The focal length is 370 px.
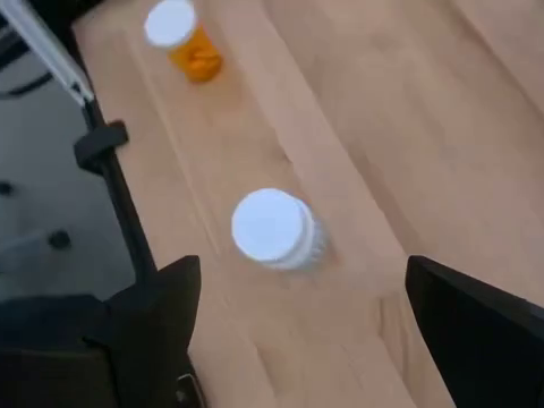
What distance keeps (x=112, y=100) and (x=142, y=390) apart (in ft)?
1.23

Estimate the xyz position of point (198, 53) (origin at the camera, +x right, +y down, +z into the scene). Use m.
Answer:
(-0.066, -0.135, 0.331)

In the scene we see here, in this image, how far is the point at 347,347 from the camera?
27.6 cm

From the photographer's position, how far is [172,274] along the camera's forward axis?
0.292 feet

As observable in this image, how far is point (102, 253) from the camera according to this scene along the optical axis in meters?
1.29

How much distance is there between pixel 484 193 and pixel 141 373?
0.912ft

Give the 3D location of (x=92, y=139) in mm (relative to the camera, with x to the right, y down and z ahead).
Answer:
(-181, -64, 370)

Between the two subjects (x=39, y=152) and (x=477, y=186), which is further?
(x=39, y=152)

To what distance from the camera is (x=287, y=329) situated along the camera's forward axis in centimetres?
29.0

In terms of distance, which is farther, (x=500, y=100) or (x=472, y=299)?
(x=500, y=100)

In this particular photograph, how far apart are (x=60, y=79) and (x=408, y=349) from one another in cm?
41.2

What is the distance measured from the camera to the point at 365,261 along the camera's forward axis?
286mm

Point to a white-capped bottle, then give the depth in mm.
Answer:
(274, 230), 213 mm

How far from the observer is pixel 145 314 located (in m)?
0.07

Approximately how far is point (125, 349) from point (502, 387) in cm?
7.0

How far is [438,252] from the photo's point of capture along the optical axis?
0.27 metres

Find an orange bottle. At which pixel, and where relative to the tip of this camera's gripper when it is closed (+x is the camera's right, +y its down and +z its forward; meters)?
[185,41], offset (-0.082, -0.153, 0.193)

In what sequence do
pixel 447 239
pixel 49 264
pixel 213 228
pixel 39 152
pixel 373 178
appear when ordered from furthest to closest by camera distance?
1. pixel 39 152
2. pixel 49 264
3. pixel 213 228
4. pixel 373 178
5. pixel 447 239

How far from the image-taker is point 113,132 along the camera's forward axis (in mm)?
368
